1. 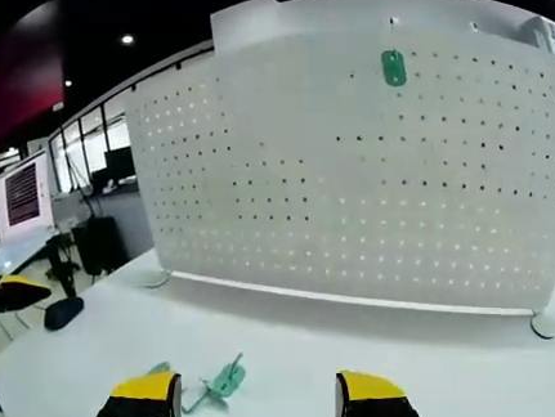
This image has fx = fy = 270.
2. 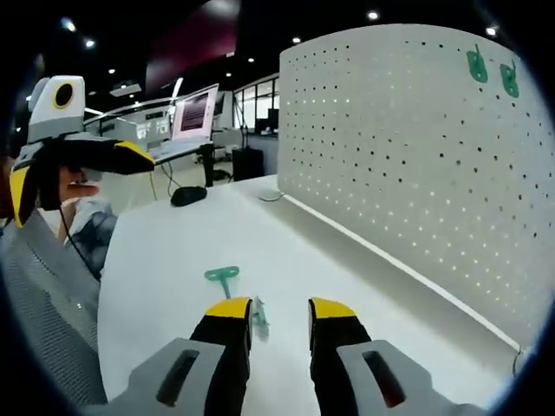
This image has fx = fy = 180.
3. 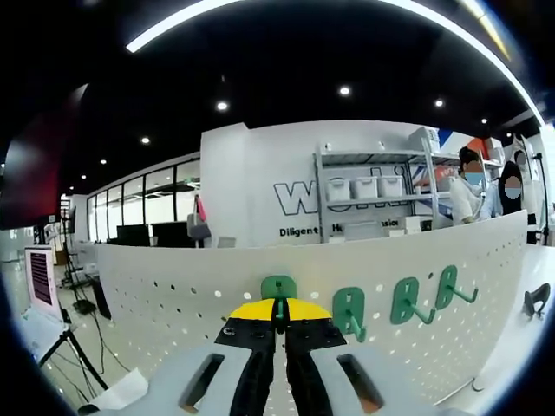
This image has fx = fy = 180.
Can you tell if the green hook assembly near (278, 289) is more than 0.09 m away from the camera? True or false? true
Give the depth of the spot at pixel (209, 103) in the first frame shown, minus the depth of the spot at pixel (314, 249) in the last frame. 0.244 m
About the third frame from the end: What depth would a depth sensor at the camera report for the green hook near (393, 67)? 0.264 m
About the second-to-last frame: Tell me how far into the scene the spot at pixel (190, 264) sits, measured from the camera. 0.237 m
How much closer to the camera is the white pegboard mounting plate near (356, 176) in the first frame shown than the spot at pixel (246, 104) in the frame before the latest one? 5.046 m
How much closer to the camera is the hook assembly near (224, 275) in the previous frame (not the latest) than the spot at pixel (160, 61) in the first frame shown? 3.337 m
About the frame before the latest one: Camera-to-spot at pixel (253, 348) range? 0.140 m
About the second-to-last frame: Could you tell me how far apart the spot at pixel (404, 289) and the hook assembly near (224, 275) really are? 0.245 m
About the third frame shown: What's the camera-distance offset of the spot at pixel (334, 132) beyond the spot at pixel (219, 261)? 2.345 m
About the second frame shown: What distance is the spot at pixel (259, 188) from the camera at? 0.511 m
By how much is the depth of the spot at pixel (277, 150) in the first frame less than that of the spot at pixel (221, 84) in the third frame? 1.618 m
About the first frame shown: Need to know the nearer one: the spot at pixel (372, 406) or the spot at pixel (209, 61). the spot at pixel (372, 406)
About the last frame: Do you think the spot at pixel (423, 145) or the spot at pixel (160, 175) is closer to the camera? the spot at pixel (423, 145)
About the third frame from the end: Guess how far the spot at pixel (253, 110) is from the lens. 0.346 m
